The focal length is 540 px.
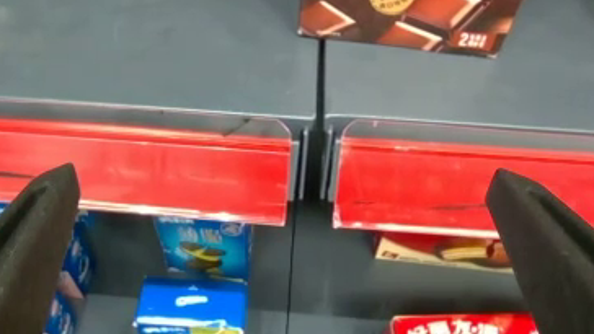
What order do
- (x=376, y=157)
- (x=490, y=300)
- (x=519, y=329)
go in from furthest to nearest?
(x=490, y=300) > (x=519, y=329) > (x=376, y=157)

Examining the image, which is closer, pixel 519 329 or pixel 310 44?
pixel 310 44

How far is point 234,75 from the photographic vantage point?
0.241 m

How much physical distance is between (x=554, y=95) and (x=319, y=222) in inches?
17.29

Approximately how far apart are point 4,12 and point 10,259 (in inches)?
8.91

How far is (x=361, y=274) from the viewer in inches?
24.61

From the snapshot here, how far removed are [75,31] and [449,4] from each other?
0.571 ft

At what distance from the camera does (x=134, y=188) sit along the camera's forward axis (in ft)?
0.774

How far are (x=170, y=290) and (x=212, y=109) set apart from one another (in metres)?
0.292

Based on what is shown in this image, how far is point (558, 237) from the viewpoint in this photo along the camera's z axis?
10.3cm

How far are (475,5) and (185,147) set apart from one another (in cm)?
13.6

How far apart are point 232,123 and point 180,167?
0.100 ft

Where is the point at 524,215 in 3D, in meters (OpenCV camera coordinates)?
(0.046, 0.010, 0.113)

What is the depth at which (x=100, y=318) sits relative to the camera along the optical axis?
56.7cm

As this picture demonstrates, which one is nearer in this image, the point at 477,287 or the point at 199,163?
the point at 199,163

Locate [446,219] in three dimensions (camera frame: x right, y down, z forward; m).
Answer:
(0.064, 0.023, 0.236)

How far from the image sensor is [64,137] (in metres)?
0.223

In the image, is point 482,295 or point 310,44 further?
point 482,295

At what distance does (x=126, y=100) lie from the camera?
228 millimetres

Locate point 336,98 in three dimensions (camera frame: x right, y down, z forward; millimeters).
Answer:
(16, -29, 233)

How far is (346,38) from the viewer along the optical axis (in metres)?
0.255

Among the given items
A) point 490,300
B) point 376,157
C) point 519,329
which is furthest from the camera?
point 490,300

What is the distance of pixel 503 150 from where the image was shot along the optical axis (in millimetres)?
224
